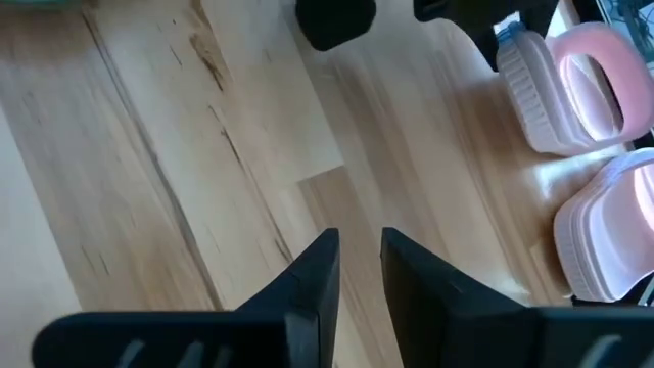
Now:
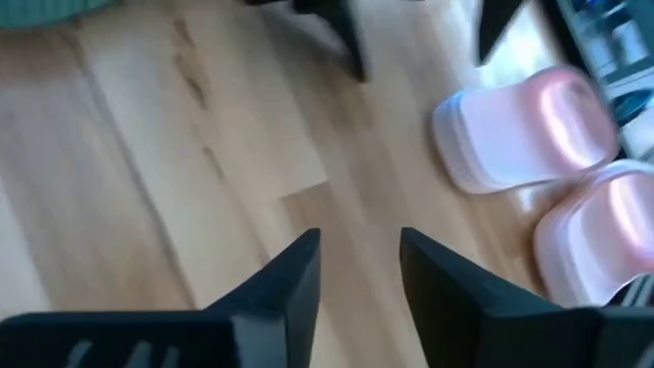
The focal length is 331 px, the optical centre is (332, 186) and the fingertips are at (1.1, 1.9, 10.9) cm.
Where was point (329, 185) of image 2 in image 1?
[346, 169]
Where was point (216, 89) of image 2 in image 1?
[232, 70]
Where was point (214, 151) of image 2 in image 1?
[229, 134]
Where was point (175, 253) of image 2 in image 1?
[192, 238]
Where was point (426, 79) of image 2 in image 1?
[446, 61]
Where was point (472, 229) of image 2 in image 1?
[490, 215]
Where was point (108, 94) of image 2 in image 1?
[125, 74]
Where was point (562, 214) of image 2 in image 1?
[582, 203]
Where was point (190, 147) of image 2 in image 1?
[208, 130]
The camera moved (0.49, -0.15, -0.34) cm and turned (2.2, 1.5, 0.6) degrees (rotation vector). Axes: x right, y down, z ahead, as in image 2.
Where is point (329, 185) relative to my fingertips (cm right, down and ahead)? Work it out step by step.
Same point in image 1: (346, 169)
Lens distortion: small
Corrected for the turn = (346, 169) rotated by (-2.2, -1.5, -0.6) degrees = (337, 182)
Shift in x = 337 − 329 = 8 px, too small to triangulate
Depth by eye ≈ 19.4 cm
Right of the camera = (x − centre x) × depth ÷ focal length = (329 − 332) × 19.4 ÷ 331 = -0.2 cm
Down from the camera = (y − centre y) × depth ÷ focal length = (185 − 186) × 19.4 ÷ 331 = -0.1 cm
From the fingertips = (right, down, depth) − fingertips = (-0.2, -0.1, 19.4) − (1.1, 1.9, 10.9) = (-1.3, -2.0, 8.5) cm
Would closing now pinch that exact spot? no
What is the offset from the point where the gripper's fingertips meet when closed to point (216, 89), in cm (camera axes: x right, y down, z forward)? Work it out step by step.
Same point in image 1: (232, 70)
Lens distortion: small
Corrected for the turn = (232, 70) rotated by (-2.2, -1.5, -0.6) degrees = (223, 84)
Shift in x = 223 − 216 = 7 px, too small to triangulate
Depth by eye ≈ 17.2 cm
Right of the camera = (x − centre x) × depth ÷ focal length = (216 − 332) × 17.2 ÷ 331 = -6.0 cm
Down from the camera = (y − centre y) × depth ÷ focal length = (89 − 186) × 17.2 ÷ 331 = -5.0 cm
From the fingertips = (right, down, depth) − fingertips = (-6.0, -5.0, 17.2) − (1.1, 1.9, 10.9) = (-7.1, -6.9, 6.3) cm
Would closing now pinch that exact spot? no
